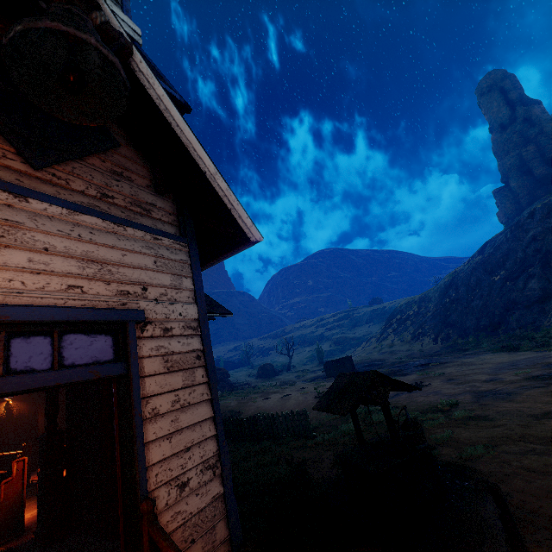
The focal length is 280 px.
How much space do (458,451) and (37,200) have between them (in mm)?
9110

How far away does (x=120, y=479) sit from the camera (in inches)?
104

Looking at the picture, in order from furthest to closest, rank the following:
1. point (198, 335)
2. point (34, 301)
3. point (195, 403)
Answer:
point (198, 335), point (195, 403), point (34, 301)

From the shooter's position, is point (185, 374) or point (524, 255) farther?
point (524, 255)

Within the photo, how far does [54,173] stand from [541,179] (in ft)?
197

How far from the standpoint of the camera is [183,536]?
9.12ft

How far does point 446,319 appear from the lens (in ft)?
114

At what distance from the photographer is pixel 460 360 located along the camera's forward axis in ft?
67.4

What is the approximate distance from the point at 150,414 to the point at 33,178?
2737 millimetres

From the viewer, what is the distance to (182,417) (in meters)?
3.22

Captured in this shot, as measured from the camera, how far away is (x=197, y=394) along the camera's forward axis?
11.5 feet

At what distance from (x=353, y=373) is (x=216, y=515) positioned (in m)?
3.93

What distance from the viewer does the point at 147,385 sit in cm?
301

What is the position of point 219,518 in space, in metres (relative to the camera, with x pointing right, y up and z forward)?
(-0.65, -2.78, 3.16)

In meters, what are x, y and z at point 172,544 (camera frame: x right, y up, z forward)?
(-0.85, -2.22, 2.28)

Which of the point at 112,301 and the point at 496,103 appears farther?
the point at 496,103

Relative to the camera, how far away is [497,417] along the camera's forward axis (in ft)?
26.4

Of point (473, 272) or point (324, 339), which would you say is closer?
point (473, 272)

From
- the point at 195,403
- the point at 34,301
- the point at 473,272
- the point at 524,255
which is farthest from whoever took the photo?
the point at 473,272

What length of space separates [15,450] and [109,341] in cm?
1192

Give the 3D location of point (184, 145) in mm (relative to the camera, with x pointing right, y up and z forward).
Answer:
(-1329, 1891, 3994)

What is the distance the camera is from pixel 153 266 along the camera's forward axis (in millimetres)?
3623

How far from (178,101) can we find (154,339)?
449 cm
